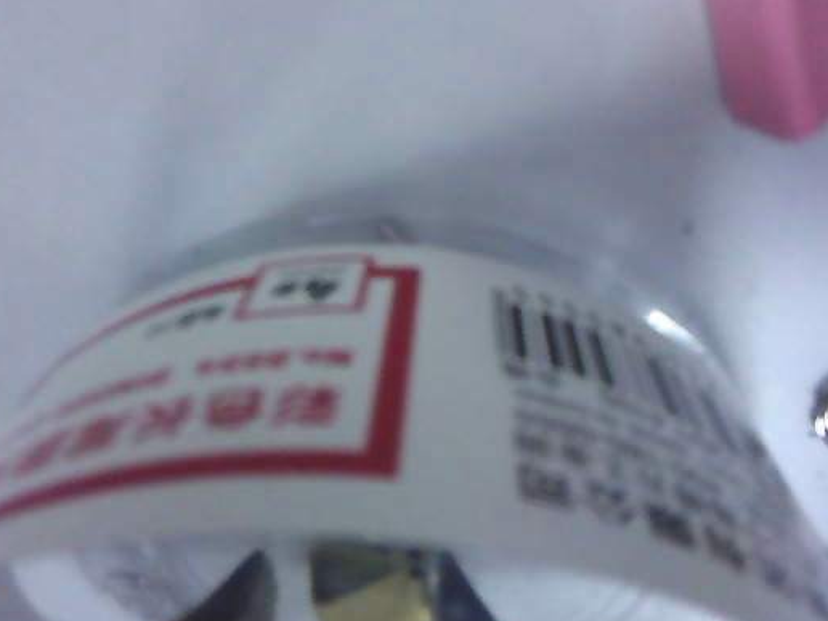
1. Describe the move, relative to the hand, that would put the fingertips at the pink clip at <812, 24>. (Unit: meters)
0.042 right, 0.067 up, 0.005 forward
